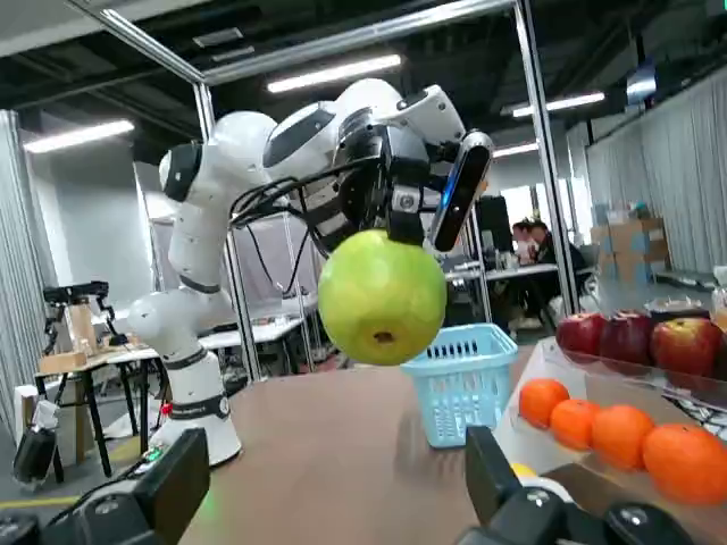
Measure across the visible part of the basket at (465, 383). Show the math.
Physical size ≈ 19.4 cm
Opposite edges: (417, 400), (513, 365)
Apparent size = sqrt((513 - 417)^2 + (400 - 365)^2) = 102 px
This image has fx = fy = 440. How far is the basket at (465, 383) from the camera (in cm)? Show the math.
Depth = focal length * physical size / apparent size = 440 * 19.4 / 102 = 83.7 cm
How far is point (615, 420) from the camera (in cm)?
53.2
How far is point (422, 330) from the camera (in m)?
0.34
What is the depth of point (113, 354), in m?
2.82
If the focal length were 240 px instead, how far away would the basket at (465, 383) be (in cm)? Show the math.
Depth = focal length * physical size / apparent size = 240 * 19.4 / 102 = 45.6 cm
